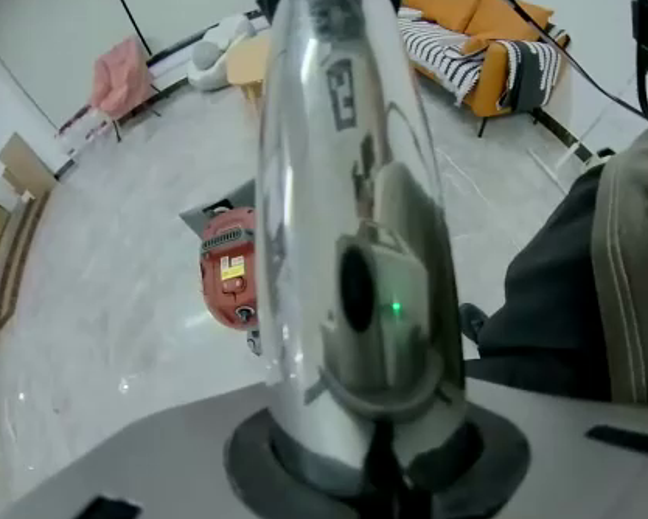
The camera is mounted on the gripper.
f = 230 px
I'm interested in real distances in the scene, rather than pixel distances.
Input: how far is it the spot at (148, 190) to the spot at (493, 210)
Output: 213cm
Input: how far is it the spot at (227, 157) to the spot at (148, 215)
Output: 63cm
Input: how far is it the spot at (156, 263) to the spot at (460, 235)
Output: 153cm
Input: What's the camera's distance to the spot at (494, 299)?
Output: 75cm
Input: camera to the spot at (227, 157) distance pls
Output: 142cm
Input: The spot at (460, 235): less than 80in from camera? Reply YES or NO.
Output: YES
